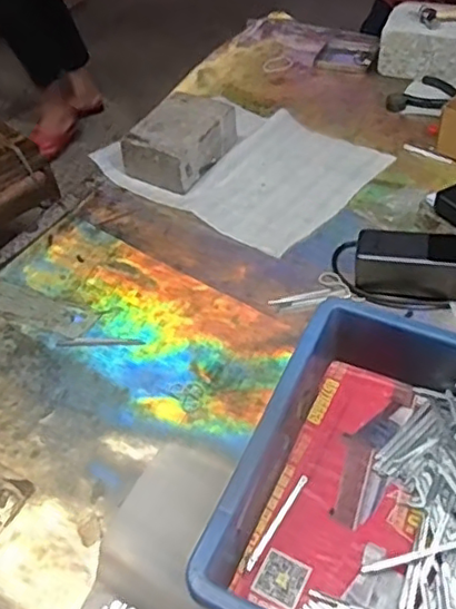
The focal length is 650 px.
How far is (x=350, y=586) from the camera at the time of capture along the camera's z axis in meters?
0.501

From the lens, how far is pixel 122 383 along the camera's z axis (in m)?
0.639

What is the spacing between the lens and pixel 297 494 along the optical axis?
55.0 centimetres

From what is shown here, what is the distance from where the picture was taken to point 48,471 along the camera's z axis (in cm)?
57.7

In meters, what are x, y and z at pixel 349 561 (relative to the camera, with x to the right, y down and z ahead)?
(0.093, 0.195, 0.513)

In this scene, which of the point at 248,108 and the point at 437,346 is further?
the point at 248,108

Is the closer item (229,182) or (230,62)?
(229,182)

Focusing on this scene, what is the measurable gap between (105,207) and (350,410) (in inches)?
16.19

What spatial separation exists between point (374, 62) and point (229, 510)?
83.7cm

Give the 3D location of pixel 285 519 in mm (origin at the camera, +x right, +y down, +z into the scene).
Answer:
(46, 170, 535)

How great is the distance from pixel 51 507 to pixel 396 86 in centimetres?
80.6

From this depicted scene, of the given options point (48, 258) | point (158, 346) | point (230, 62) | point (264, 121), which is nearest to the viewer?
point (158, 346)

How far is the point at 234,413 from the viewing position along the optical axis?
613mm

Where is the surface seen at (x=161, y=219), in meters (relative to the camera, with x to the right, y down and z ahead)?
(-0.084, -0.108, 0.811)

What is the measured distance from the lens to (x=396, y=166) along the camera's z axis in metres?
0.874

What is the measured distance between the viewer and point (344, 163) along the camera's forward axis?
874 millimetres

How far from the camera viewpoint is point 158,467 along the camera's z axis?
1.800ft

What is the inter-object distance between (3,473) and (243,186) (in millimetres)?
463

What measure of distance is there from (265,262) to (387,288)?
14.2cm

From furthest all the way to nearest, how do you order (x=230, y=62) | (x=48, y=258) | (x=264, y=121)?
(x=230, y=62) > (x=264, y=121) > (x=48, y=258)

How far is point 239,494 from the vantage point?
0.477 metres

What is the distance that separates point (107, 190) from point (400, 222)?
14.93 inches
